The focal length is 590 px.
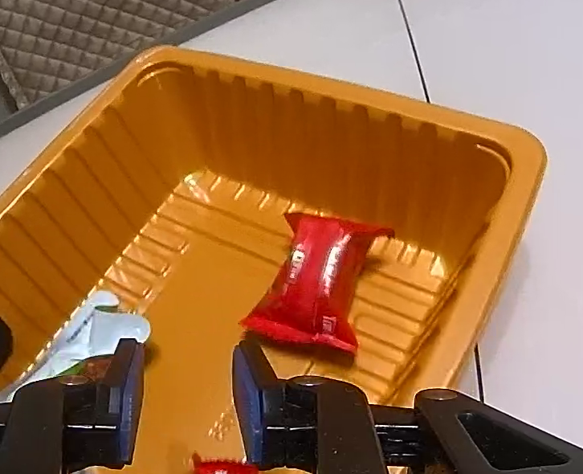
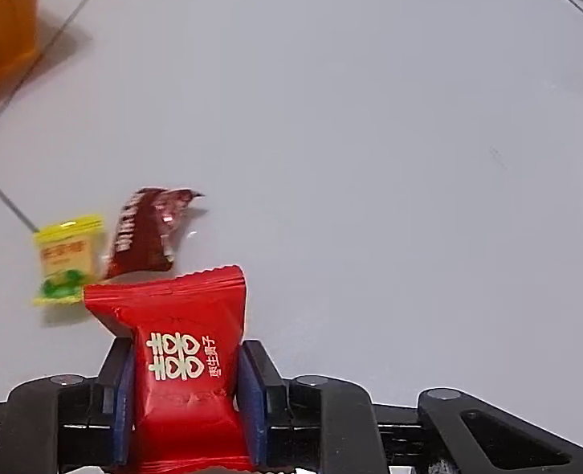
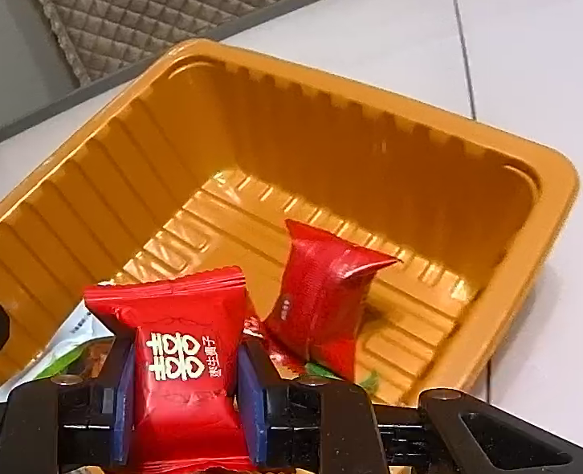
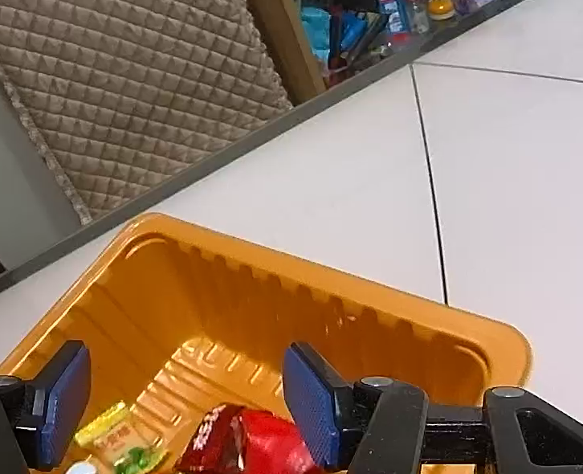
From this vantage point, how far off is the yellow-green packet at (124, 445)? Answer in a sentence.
The scene depth at the yellow-green packet at (124, 445) is 28.1 centimetres.
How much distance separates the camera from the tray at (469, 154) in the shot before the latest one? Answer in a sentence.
Seen from the camera, the tray at (469, 154) in the shot before the latest one lies at a depth of 22.7 centimetres.
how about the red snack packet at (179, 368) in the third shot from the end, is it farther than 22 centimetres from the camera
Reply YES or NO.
NO
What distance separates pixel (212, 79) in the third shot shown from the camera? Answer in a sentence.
The distance between the lens and pixel (212, 79) in the third shot shown is 30.5 centimetres.
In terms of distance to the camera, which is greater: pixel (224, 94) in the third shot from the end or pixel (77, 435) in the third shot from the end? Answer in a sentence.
Of pixel (224, 94) in the third shot from the end and pixel (77, 435) in the third shot from the end, the more distant from the viewpoint is pixel (224, 94) in the third shot from the end.
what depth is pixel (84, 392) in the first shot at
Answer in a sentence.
Along the camera's viewing axis, pixel (84, 392) in the first shot is 9.4 centimetres out.
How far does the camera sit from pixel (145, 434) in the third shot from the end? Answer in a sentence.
Pixel (145, 434) in the third shot from the end appears at a camera distance of 11.9 centimetres.
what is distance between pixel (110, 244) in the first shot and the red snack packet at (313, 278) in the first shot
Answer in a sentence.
The red snack packet at (313, 278) in the first shot lies at a distance from pixel (110, 244) in the first shot of about 12.2 centimetres.
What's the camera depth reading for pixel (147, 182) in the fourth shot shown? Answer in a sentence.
The depth of pixel (147, 182) in the fourth shot shown is 106.3 centimetres.
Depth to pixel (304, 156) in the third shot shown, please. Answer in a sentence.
Along the camera's viewing axis, pixel (304, 156) in the third shot shown is 29.3 centimetres out.
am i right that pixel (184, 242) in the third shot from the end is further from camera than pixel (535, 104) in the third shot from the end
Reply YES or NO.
NO
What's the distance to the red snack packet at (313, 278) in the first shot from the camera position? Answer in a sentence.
The red snack packet at (313, 278) in the first shot has a depth from the camera of 24.4 centimetres.
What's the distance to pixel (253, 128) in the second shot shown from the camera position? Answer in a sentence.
Pixel (253, 128) in the second shot shown has a depth from the camera of 30.4 centimetres.
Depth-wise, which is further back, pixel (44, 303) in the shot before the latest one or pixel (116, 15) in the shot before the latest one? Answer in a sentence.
From the camera's viewpoint, the farther of pixel (44, 303) in the shot before the latest one and pixel (116, 15) in the shot before the latest one is pixel (116, 15) in the shot before the latest one.
